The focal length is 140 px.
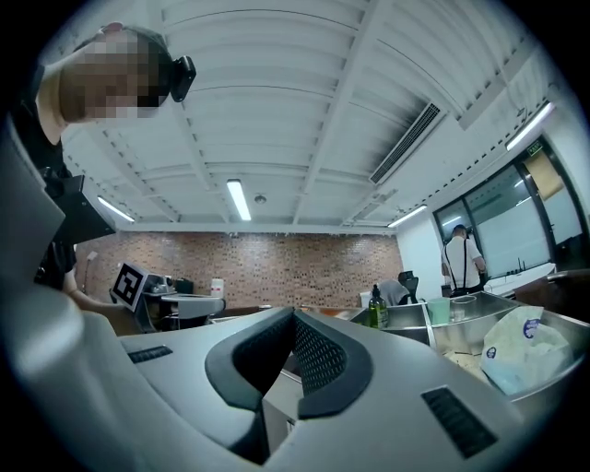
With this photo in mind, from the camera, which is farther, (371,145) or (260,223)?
(260,223)

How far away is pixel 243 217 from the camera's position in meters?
3.355

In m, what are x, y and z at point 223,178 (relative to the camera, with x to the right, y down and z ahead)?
(-1.490, -1.251, 2.743)

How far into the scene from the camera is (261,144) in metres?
2.068

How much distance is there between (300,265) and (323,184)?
2428 millimetres

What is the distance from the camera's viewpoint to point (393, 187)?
254.4cm

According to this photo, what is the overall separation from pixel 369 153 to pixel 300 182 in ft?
5.056

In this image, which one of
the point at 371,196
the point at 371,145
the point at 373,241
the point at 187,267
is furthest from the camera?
the point at 373,241

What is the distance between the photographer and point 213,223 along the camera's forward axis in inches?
163.50

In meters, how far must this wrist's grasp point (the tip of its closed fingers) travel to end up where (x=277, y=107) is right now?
2.281

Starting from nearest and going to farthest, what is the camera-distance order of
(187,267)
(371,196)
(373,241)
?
(371,196) → (187,267) → (373,241)

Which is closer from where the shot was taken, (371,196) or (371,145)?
(371,145)

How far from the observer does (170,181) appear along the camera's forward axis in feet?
8.331

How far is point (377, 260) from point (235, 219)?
5344mm

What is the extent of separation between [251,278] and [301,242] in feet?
6.331

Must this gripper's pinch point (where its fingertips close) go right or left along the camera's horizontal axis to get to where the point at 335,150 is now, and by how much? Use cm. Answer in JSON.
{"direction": "right", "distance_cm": 79.3}

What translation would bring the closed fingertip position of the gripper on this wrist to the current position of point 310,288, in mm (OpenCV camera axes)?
(569, 1544, 3923)

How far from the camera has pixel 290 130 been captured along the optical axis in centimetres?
185.4

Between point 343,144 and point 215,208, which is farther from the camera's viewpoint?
point 215,208

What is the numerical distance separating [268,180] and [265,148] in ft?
2.682

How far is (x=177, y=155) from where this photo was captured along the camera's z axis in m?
1.947

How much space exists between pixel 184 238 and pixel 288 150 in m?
4.149

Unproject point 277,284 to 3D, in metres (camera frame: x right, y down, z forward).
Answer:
(-0.426, 1.433, 3.914)

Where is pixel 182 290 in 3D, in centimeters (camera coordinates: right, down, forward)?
(-291.9, 149.3, 303.0)

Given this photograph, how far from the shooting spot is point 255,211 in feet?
13.860

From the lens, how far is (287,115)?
1.618 metres

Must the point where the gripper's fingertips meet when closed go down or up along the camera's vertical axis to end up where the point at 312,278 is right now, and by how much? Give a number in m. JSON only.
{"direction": "down", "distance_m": 1.288}
